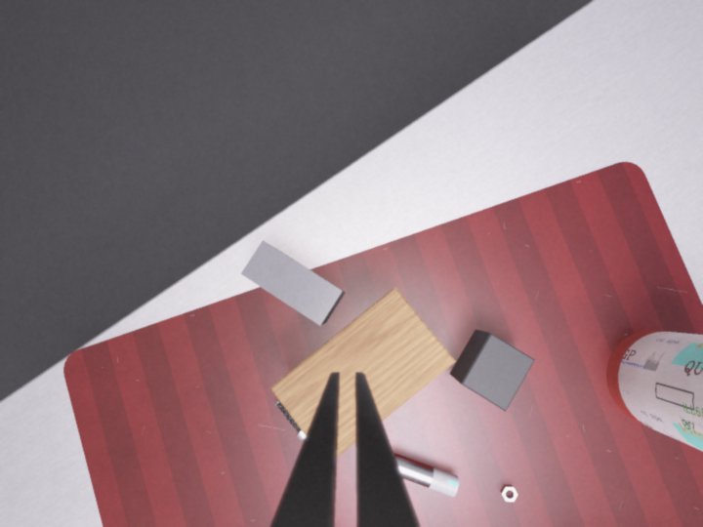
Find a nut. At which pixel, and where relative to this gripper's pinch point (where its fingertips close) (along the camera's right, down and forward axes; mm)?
(511,496), offset (117, 130, 154)

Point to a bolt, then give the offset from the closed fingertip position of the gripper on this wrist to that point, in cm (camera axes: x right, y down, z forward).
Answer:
[290,421], offset (-4.4, 7.8, 16.2)

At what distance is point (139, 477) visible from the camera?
0.310m

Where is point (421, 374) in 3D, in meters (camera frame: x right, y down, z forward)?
(0.044, 0.069, 0.253)

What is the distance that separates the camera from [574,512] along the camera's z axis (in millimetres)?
294

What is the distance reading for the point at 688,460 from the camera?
0.294m

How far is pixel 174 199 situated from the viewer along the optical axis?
1.056 m

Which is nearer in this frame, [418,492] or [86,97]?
[418,492]

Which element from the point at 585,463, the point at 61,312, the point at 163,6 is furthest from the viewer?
the point at 163,6

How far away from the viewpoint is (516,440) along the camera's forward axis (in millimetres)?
301

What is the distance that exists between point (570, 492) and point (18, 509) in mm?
417

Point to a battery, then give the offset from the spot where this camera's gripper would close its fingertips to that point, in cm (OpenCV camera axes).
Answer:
(428, 475), offset (5.6, 11.1, 14.7)

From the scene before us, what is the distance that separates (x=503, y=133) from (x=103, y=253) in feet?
3.457

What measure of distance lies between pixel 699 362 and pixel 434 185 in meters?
0.198

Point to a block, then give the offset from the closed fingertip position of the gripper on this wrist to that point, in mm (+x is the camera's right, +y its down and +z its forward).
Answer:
(373, 351), offset (15, 16, 115)

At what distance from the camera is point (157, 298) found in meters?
0.324

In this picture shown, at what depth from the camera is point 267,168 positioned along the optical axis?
1053 mm

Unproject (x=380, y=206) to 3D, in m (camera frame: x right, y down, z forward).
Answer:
(0.023, -0.046, 0.324)

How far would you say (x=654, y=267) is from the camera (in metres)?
0.309

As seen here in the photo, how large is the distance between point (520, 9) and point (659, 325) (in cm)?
106.4

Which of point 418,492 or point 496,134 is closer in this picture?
point 418,492
